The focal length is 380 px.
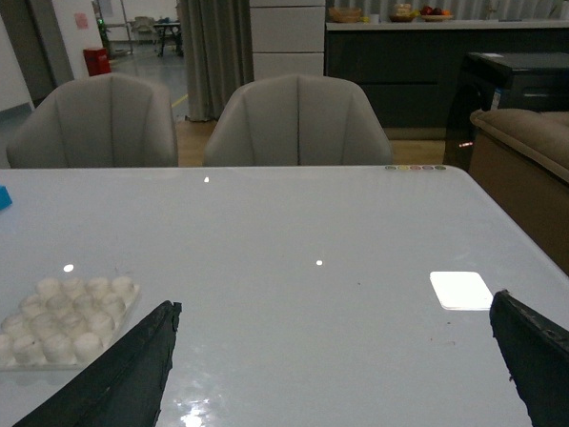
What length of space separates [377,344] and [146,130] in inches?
32.18

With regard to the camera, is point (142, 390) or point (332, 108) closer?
point (142, 390)

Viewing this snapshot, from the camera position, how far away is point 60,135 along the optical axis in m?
1.052

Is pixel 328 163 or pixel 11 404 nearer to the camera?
pixel 11 404

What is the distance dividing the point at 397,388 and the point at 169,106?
89.1cm

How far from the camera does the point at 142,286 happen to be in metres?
0.520

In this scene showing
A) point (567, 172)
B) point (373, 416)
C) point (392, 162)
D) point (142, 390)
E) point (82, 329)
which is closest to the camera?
point (142, 390)

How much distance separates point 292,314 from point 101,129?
2.760 feet

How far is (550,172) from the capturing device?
119.5 cm

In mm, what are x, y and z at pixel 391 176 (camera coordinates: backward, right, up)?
(-838, 236, 81)

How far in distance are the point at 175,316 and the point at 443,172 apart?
84.6cm

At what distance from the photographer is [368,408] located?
0.357 meters

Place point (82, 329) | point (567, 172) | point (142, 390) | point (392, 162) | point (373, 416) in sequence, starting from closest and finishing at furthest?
point (142, 390) < point (373, 416) < point (82, 329) < point (392, 162) < point (567, 172)

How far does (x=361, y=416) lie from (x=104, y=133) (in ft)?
3.220

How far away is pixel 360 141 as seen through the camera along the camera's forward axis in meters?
0.963

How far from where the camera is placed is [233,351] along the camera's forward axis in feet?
1.373

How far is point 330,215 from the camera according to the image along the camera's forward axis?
69.1 cm

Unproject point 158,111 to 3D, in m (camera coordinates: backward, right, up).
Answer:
(-0.987, -0.326, 0.265)

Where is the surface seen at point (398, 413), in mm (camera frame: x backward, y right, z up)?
(-351, 108, -188)

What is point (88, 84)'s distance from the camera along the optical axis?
3.385ft

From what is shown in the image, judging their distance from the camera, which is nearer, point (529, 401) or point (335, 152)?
point (529, 401)

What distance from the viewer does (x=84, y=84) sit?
1.034 meters

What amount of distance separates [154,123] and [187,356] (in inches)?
28.49
